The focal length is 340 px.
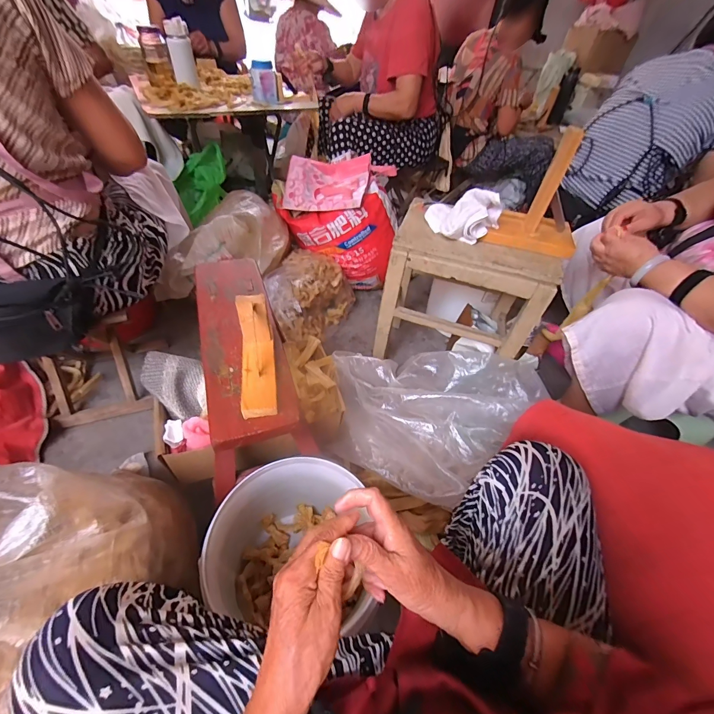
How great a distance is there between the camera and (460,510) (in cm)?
51.6

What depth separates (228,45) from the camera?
1.515m

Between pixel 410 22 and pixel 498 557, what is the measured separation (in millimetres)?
1414

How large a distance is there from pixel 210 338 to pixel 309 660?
41.8 centimetres

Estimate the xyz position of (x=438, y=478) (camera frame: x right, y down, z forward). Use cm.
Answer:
(16.6, 24.8, 69.5)

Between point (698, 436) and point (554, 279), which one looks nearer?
point (554, 279)

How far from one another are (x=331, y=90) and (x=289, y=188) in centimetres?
69.9

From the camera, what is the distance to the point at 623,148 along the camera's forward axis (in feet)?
3.219

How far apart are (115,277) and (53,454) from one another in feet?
1.541

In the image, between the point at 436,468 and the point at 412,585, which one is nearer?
the point at 412,585

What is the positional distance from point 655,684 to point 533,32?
73.60 inches

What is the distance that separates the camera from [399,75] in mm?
1155

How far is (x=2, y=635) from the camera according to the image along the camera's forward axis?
1.067 ft

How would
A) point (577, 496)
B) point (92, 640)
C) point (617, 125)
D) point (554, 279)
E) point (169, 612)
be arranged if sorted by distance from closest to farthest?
point (92, 640), point (169, 612), point (577, 496), point (554, 279), point (617, 125)

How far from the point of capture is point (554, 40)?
1.947 meters

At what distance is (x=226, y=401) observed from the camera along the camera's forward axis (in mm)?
455

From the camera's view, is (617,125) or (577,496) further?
(617,125)

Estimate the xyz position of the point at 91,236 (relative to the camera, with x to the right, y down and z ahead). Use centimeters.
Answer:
(-46.9, -21.2, 60.1)

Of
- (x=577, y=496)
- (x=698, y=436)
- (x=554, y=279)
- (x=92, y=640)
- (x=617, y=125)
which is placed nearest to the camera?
(x=92, y=640)

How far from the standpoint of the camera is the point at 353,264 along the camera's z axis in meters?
1.134

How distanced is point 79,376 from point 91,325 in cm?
36.8

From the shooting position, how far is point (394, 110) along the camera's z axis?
3.838 ft

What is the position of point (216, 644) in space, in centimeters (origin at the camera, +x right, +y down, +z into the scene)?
(-13.3, 27.2, 32.2)
